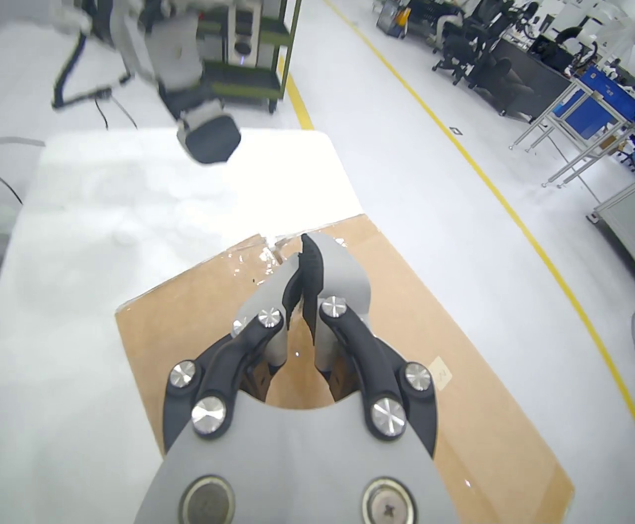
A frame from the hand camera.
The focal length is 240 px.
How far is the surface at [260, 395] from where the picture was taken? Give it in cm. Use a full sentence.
The surface at [260, 395] sits 8.0cm from the camera.
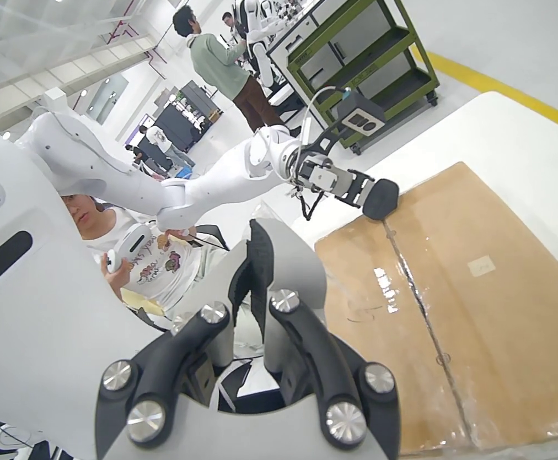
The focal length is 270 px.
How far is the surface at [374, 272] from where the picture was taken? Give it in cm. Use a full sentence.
The surface at [374, 272] sits 34.7cm from the camera.
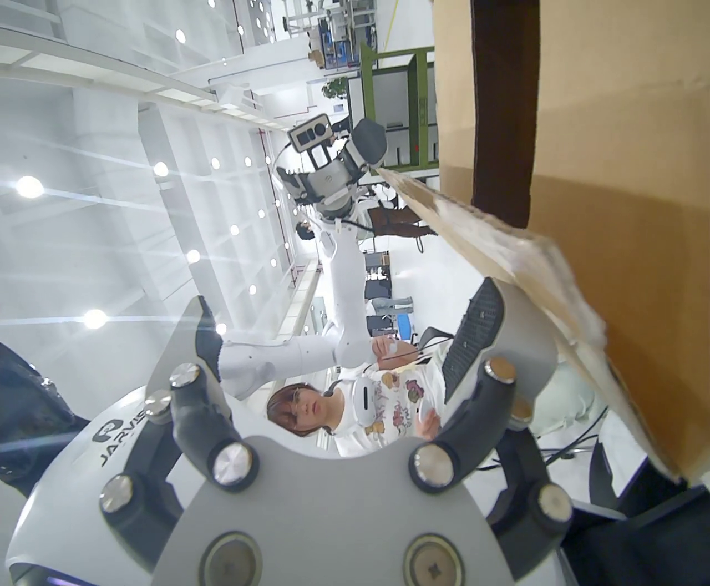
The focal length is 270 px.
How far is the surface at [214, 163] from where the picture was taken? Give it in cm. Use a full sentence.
The surface at [214, 163] sits 540.2cm from the camera.
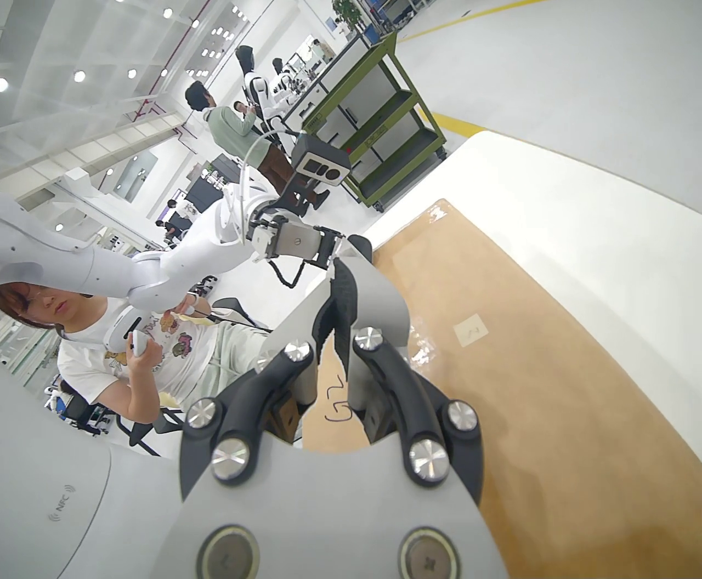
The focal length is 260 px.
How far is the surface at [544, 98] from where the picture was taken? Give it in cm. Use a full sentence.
The surface at [544, 98] sits 125.1cm from the camera.
